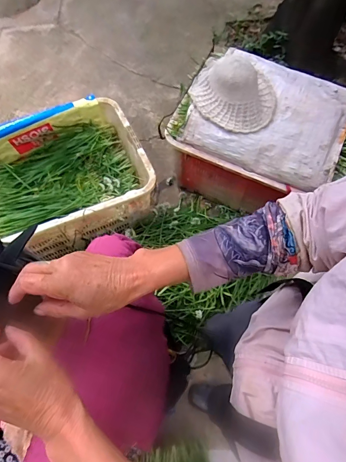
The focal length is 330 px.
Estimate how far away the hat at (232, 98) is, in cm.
109.3
